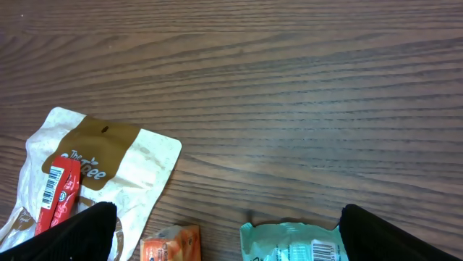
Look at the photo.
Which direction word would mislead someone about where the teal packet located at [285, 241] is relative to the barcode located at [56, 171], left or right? left
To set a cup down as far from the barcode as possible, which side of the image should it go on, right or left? right
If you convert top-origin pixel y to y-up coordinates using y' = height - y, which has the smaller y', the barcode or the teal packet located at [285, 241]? the teal packet
